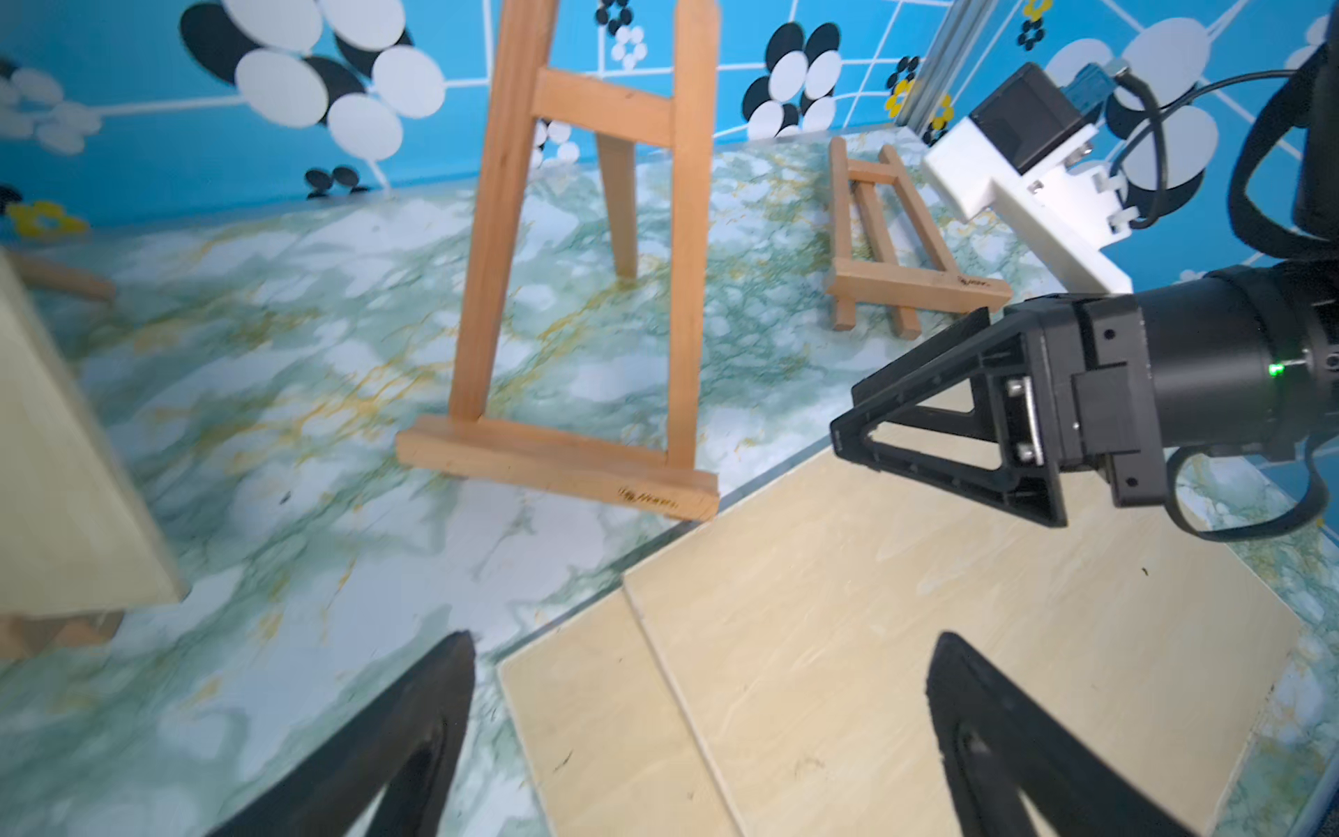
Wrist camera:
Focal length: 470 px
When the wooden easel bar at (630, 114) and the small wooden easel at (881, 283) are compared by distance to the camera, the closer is the wooden easel bar.
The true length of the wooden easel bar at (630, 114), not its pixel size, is 0.06 m.
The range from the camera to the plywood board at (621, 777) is 0.25 m.
